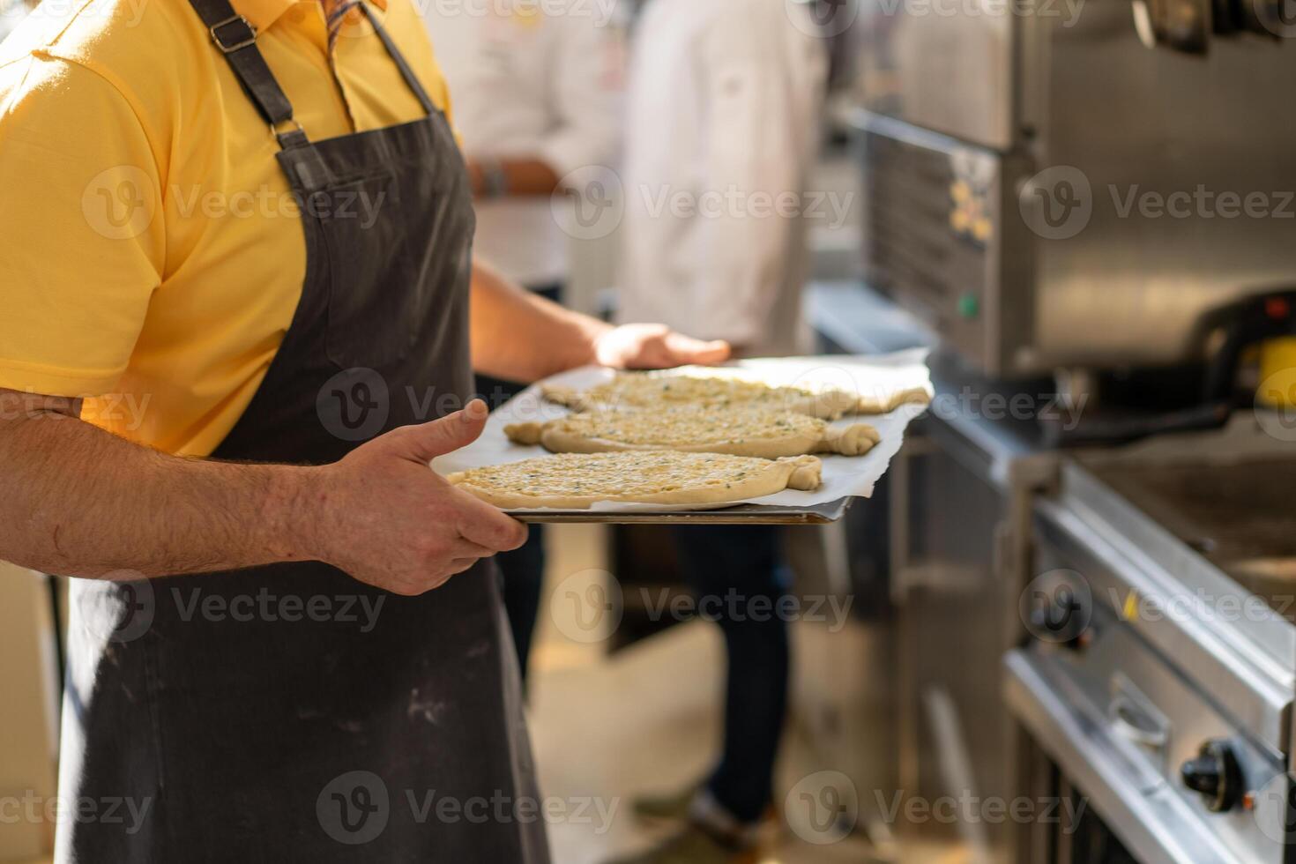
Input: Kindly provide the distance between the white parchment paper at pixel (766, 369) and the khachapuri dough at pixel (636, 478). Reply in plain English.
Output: Approximately 0.4 m.
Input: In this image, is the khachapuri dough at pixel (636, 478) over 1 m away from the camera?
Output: yep
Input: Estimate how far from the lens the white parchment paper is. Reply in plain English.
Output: 2.1 m from the camera.
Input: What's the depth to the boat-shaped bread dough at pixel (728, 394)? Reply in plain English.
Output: The boat-shaped bread dough at pixel (728, 394) sits about 2.1 m away.
